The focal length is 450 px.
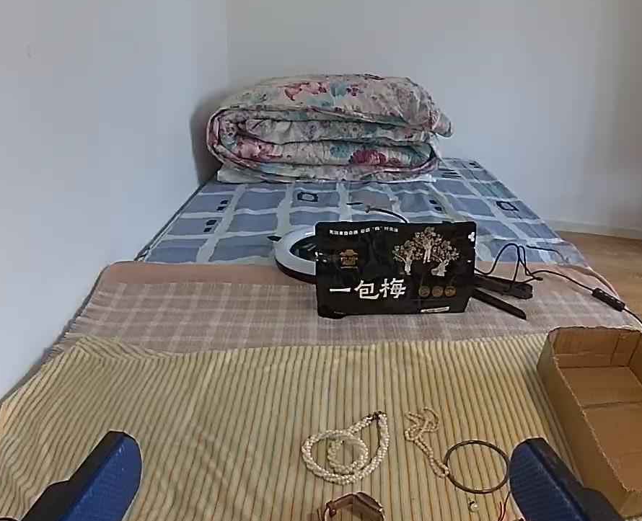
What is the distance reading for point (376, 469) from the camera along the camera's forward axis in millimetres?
401

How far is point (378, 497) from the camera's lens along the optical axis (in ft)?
1.217

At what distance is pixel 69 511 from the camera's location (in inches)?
2.66

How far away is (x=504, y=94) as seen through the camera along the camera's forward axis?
1677 mm

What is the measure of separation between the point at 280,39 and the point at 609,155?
1.551 meters

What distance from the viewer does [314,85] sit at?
50.22 inches

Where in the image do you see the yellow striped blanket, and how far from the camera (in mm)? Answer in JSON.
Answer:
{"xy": [189, 434], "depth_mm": 440}

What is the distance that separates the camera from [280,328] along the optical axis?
24.81 inches

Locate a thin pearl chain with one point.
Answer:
(417, 434)

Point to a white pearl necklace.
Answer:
(383, 444)

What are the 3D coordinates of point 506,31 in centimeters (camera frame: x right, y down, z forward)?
(75.5, -97.0, 155.5)

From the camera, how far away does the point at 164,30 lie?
973mm

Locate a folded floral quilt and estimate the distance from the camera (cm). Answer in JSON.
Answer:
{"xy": [326, 128], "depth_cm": 131.3}

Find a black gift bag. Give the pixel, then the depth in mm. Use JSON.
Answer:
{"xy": [394, 279], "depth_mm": 639}

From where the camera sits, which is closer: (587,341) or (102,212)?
(587,341)

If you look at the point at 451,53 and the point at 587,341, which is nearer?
the point at 587,341

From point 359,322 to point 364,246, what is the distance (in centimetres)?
11.2

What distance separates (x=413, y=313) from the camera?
2.164ft

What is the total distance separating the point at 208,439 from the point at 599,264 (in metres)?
1.756

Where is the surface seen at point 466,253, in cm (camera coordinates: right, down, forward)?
(21.2, -1.4, 63.0)

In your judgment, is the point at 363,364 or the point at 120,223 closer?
the point at 363,364

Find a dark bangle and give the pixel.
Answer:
(475, 467)

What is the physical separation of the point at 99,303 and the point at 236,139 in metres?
0.770
